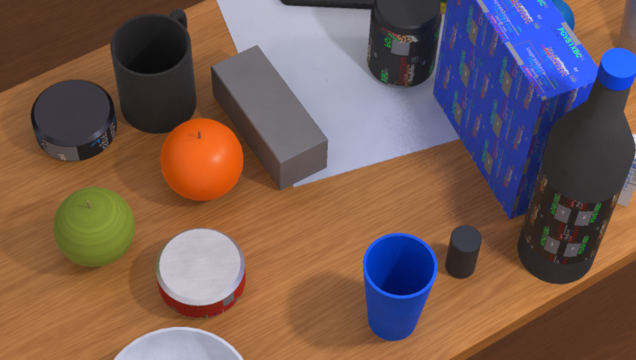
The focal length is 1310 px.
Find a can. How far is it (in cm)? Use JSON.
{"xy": [73, 120], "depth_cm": 133.4}
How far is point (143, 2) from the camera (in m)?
2.29
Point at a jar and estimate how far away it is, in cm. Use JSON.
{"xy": [403, 40], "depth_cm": 133.5}
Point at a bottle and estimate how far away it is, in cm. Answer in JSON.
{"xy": [580, 178], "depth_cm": 112.7}
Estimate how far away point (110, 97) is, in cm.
135.6
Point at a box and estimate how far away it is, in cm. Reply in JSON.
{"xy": [509, 86], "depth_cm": 120.6}
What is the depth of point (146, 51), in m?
1.38
